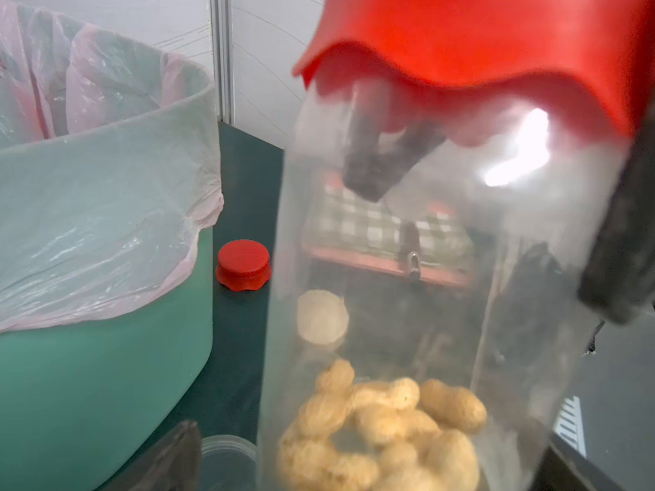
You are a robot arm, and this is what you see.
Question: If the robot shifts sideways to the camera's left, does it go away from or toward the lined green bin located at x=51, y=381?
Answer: toward

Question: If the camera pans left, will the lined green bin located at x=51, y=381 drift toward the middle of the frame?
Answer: yes

